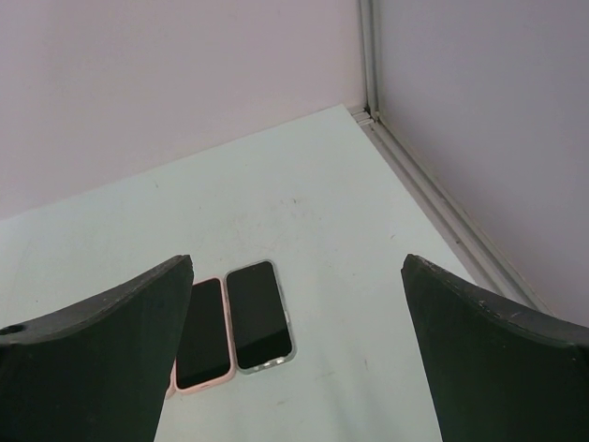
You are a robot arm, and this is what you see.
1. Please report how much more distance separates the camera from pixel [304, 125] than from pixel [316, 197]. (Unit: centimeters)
14.1 centimetres.
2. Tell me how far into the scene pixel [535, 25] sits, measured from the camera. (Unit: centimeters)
About 34.0 centimetres from the camera.
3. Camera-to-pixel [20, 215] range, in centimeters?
Approximately 74.7 centimetres.
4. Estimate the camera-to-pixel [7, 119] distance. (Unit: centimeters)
62.7 centimetres from the camera.
